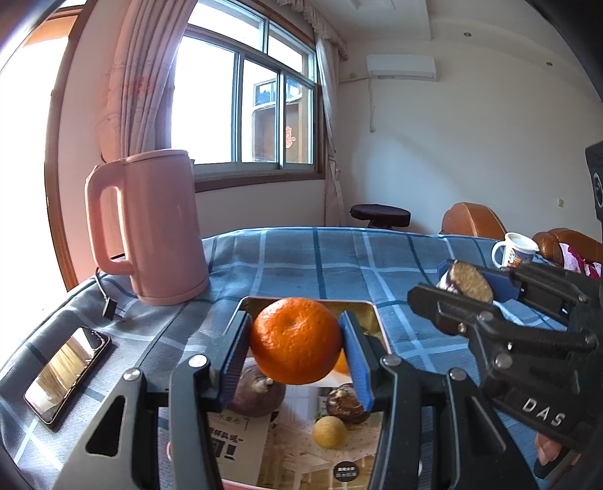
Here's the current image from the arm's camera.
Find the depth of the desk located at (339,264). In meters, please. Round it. 0.41 meters
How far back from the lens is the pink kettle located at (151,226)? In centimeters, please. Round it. 28 centimeters
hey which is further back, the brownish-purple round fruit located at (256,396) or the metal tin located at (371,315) The metal tin
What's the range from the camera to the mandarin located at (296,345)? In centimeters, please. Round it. 10 centimeters
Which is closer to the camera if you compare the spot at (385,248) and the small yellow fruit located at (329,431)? The small yellow fruit located at (329,431)
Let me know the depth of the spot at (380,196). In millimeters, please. 2425 millimeters
